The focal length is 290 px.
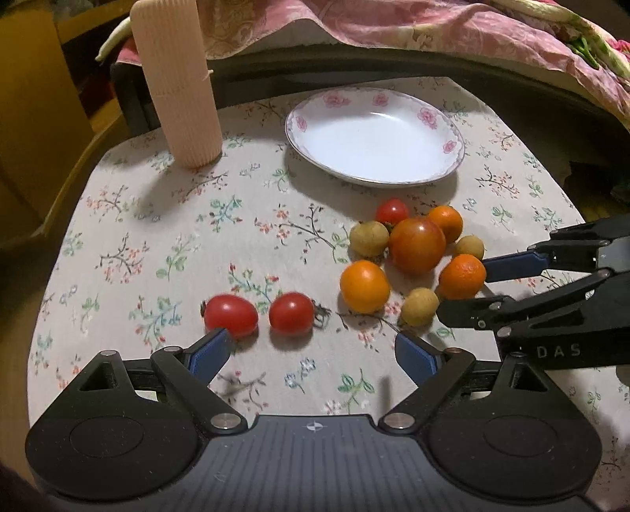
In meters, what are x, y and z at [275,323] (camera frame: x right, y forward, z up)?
(-0.024, 0.177, -0.036)

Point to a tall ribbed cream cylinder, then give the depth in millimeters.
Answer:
[177,79], 195 millimeters

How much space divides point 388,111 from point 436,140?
2.93 inches

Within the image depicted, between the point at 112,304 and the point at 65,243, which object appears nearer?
the point at 112,304

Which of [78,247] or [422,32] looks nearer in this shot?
[78,247]

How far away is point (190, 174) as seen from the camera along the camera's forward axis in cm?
28.0

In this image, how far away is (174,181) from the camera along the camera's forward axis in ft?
0.899

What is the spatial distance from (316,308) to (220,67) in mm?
309

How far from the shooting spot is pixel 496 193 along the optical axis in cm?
26.2

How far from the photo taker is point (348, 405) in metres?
0.167

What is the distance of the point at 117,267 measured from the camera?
216 millimetres

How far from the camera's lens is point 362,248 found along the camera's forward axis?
21.2 cm

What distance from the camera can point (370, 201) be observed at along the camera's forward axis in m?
0.252

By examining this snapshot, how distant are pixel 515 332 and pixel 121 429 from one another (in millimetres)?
141

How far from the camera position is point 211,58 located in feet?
0.810

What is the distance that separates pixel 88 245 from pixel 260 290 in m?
0.189

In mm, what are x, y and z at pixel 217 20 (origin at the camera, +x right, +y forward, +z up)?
(-108, 228, 271)

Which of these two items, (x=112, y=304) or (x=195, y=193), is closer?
(x=112, y=304)
